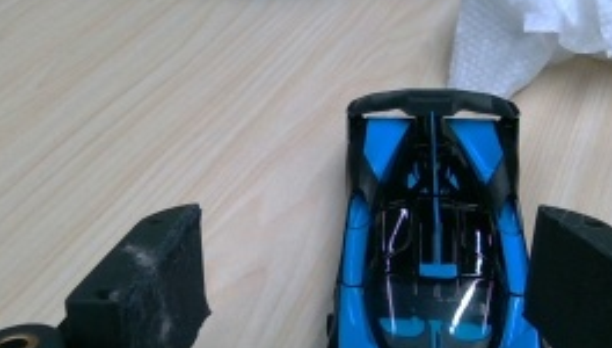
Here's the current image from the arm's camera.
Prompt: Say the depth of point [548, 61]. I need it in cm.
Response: About 25 centimetres from the camera.

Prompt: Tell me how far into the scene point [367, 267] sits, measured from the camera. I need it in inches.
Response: About 6 inches.

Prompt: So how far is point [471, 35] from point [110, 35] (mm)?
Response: About 219 millimetres, straight-line.

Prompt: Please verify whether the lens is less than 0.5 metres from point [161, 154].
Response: Yes

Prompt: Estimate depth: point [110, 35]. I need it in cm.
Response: Around 33 centimetres.

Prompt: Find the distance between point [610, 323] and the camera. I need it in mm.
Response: Its depth is about 76 millimetres.

